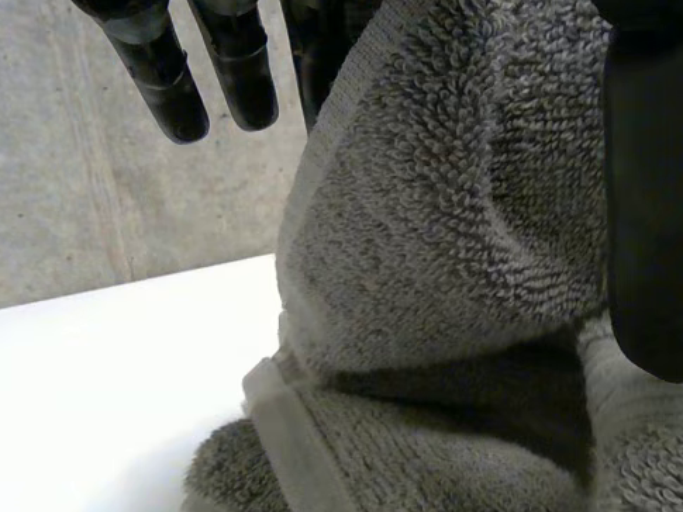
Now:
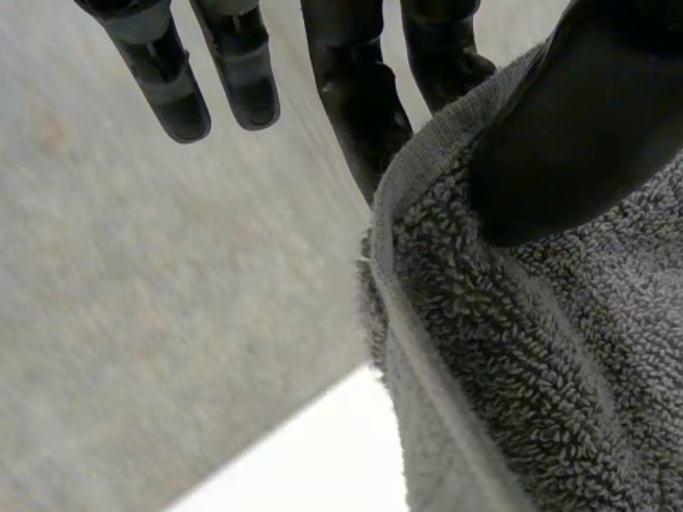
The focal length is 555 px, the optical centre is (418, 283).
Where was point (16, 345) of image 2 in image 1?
out of view
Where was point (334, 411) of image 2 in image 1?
out of view
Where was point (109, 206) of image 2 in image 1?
out of view
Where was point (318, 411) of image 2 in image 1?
out of view
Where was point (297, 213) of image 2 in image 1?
out of view
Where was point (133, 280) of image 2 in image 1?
out of view
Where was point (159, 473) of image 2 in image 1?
out of view
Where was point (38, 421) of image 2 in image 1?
out of view
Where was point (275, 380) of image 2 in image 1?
out of view
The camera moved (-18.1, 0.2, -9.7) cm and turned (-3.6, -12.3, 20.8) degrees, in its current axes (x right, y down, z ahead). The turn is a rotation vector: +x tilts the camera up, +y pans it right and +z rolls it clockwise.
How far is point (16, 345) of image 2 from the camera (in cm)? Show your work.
Same point in image 1: out of view, so can't triangulate
Depth by eye ≈ 56.5 cm
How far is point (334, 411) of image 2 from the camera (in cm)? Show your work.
Same point in image 1: out of view, so can't triangulate
Depth by eye ≈ 64.2 cm
